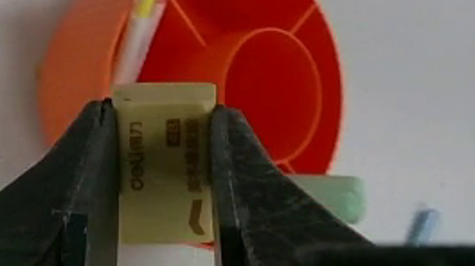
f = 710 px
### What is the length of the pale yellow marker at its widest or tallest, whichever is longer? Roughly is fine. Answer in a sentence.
I'd say 3 centimetres.

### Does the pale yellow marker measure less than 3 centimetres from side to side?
Yes

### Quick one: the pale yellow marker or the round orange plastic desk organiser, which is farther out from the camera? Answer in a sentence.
That would be the round orange plastic desk organiser.

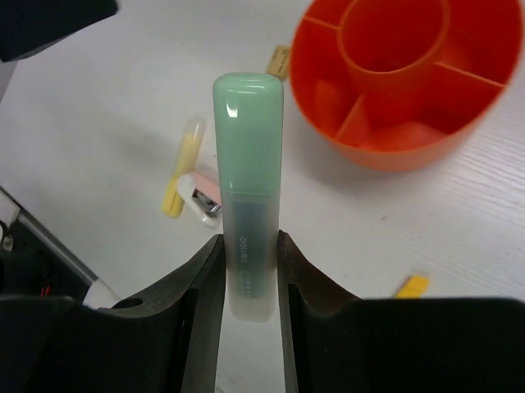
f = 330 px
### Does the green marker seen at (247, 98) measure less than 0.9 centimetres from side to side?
No

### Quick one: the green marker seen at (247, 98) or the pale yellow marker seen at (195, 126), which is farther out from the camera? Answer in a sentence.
That would be the pale yellow marker.

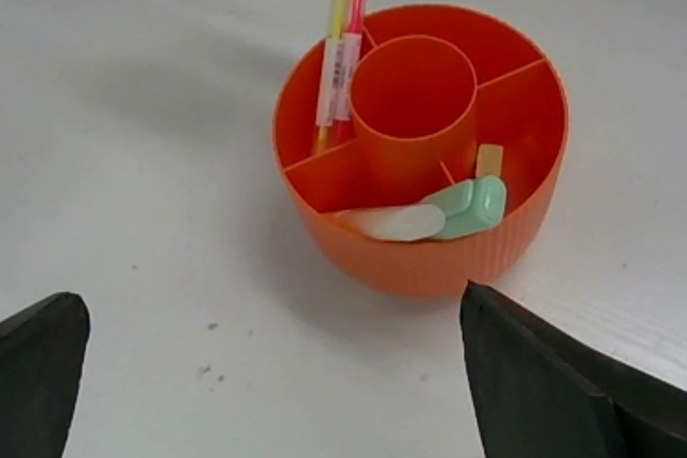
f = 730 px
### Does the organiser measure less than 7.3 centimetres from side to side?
No

